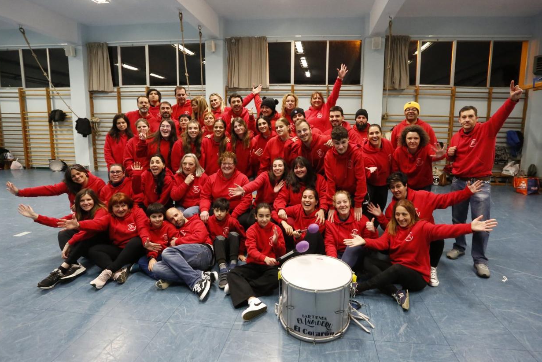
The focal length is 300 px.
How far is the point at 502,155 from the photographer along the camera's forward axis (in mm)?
7891

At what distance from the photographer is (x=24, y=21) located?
696 cm

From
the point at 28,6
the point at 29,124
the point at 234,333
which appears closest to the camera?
the point at 234,333

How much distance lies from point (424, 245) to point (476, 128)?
1418 mm

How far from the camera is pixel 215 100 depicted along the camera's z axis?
197 inches

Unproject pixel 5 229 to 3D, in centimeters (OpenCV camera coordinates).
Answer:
(-373, 68, 423)

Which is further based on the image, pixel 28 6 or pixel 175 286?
pixel 28 6

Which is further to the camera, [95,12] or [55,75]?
[55,75]

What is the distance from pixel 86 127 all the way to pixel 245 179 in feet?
25.1

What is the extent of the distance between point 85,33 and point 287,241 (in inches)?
368

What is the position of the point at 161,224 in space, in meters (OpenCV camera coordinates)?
(-1.14, 0.45, 3.14)

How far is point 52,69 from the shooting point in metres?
9.56

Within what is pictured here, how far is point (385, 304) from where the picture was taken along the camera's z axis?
98.0 inches

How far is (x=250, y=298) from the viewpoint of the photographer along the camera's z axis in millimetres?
2419

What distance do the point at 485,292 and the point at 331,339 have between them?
1.63 metres

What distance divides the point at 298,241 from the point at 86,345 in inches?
75.0

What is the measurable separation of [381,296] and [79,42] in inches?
402

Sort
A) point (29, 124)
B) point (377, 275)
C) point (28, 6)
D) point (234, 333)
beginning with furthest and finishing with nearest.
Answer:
point (29, 124)
point (28, 6)
point (377, 275)
point (234, 333)

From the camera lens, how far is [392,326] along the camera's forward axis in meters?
2.21

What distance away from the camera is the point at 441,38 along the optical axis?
25.6 feet

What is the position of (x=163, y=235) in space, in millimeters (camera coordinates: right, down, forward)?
(-1115, 569, 3135)

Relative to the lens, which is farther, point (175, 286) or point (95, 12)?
point (95, 12)

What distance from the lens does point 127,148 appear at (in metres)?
4.16
